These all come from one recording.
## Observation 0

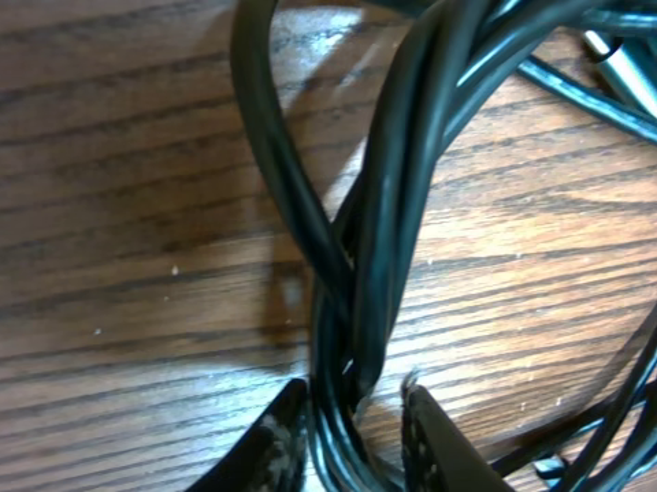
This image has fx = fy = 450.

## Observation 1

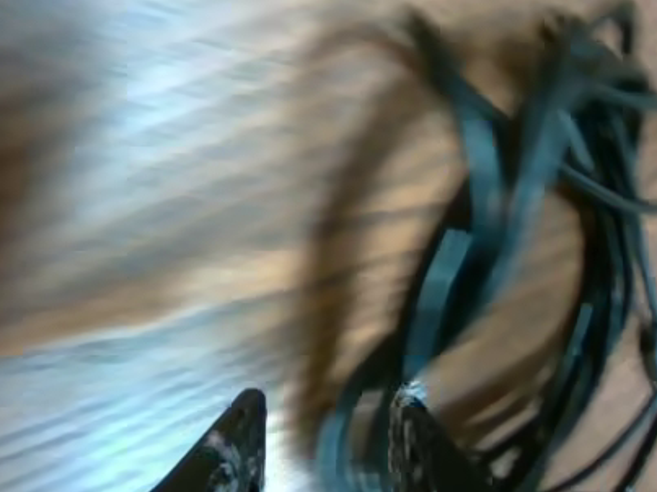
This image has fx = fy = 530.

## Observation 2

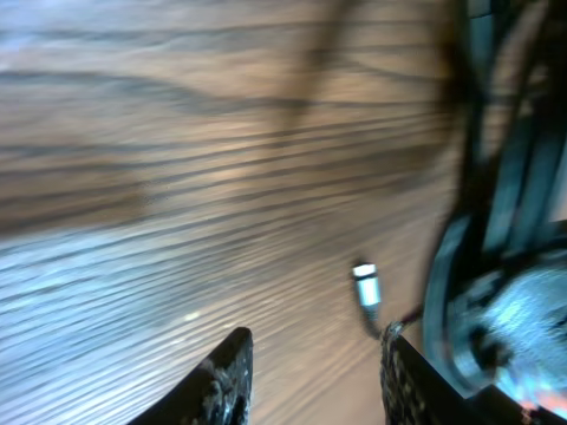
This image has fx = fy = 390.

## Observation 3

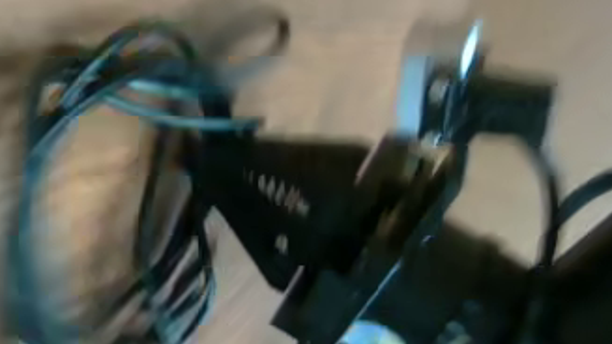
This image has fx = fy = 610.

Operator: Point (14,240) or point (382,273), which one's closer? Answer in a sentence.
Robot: When point (382,273) and point (14,240) are compared by distance to the camera, the closer is point (14,240).
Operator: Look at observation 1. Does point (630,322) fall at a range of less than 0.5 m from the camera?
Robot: Yes
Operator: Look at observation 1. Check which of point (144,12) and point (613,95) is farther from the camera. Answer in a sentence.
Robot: Out of point (144,12) and point (613,95), the one further from the camera is point (613,95).
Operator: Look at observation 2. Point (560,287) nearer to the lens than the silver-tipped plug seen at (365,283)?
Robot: Yes
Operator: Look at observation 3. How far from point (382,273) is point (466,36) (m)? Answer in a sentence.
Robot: The Euclidean distance from point (466,36) to point (382,273) measures 0.088 m.
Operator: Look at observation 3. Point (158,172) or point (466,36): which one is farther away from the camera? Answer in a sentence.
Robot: Checking point (158,172) against point (466,36), the farther from the camera turns out to be point (158,172).
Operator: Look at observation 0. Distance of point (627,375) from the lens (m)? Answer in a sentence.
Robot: Measured from the camera, point (627,375) is 0.133 m away.
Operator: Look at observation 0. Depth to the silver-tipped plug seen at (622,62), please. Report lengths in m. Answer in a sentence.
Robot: Looking through the camera, the silver-tipped plug seen at (622,62) is about 0.087 m away.
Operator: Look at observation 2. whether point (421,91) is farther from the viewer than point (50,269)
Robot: Yes
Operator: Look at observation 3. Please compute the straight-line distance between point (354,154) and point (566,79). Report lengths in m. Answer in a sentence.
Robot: Taking depth into account, point (354,154) and point (566,79) are 0.667 m apart.
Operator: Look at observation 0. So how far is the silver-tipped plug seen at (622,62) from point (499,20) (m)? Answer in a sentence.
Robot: The segment joining the silver-tipped plug seen at (622,62) and point (499,20) has a length of 0.037 m.
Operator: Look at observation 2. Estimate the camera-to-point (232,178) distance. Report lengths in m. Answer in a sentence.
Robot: Measured from the camera, point (232,178) is 0.115 m away.
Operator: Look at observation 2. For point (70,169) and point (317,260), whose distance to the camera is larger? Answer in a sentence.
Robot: When point (70,169) and point (317,260) are compared by camera distance, the farther is point (317,260).
